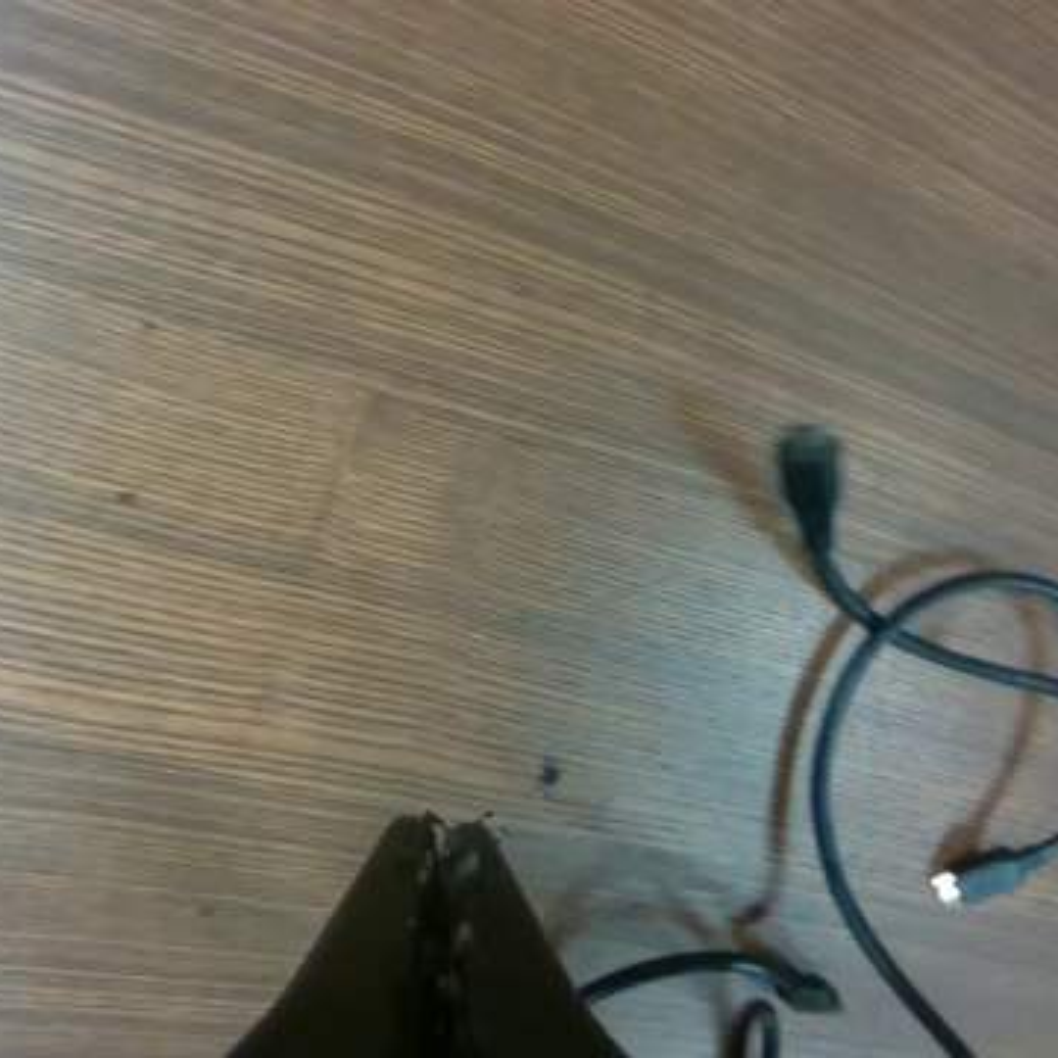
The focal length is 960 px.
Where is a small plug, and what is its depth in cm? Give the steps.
Position in the image: (806, 451)
Opposite edges: (808, 427), (808, 551)
Span in the image = 551 − 427 = 124 px
Actual span ≈ 3.7 cm
Distance from the camera = focal length × actual span / span in the image = 960 × 3.7 / 124 = 28.6 cm
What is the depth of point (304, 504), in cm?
23.5
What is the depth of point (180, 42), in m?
0.211
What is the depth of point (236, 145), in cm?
21.8
